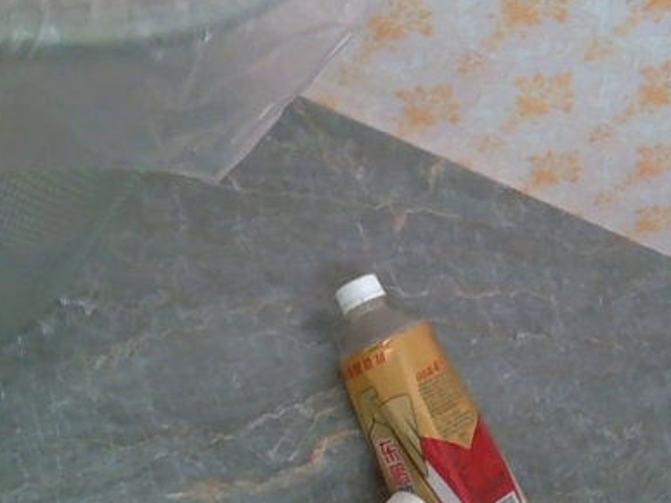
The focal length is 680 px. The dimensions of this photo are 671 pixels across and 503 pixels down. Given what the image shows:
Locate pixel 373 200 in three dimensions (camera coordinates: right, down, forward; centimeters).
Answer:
(3.0, -4.0, 53.8)

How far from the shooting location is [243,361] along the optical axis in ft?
1.387

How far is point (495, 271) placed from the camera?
0.575m

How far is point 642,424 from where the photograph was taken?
0.585m

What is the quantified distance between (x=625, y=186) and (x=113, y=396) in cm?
49.2

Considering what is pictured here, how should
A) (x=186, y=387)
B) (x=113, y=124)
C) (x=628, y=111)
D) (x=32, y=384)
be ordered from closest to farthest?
(x=113, y=124), (x=32, y=384), (x=186, y=387), (x=628, y=111)

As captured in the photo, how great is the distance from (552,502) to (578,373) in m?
0.121

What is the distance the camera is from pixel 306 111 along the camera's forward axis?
545mm

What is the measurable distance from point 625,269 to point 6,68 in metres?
0.652

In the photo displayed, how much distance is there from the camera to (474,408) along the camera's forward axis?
0.417 m

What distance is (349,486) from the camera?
16.54 inches

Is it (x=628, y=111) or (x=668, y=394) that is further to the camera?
(x=668, y=394)

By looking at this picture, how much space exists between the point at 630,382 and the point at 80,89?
582mm

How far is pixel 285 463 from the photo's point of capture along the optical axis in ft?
1.334

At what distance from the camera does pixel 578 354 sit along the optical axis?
0.581 meters

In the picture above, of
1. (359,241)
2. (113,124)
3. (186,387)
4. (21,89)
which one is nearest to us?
(21,89)

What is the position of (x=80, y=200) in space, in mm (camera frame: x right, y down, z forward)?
(-83, -16, 229)

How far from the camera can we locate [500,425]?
19.80 inches

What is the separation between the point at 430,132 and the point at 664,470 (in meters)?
0.361

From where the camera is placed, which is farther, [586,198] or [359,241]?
[586,198]

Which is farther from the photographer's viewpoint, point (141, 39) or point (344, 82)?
point (344, 82)

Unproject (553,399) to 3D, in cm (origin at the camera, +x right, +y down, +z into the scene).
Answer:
(17.9, 12.1, 54.3)

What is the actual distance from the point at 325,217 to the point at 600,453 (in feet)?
0.984
